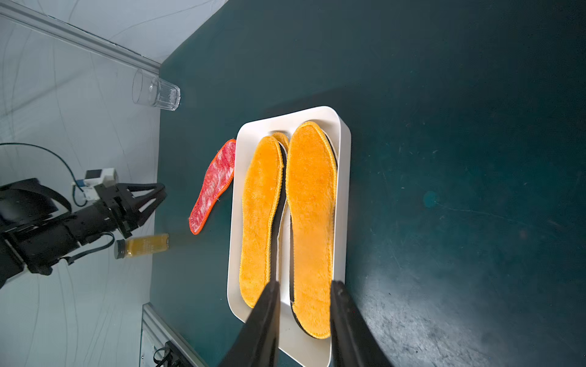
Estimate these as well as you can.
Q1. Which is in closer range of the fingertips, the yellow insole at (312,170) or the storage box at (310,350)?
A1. Looks like the yellow insole.

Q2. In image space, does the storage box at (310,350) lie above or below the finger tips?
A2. In the image, the storage box at (310,350) is below the finger tips.

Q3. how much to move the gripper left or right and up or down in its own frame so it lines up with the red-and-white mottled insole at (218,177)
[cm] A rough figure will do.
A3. It's 16 centimetres left and 9 centimetres down.

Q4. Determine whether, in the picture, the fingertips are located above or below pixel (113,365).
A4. In the picture, the fingertips are above pixel (113,365).

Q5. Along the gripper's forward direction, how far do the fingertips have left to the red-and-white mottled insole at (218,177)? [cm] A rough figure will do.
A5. Approx. 31 centimetres.

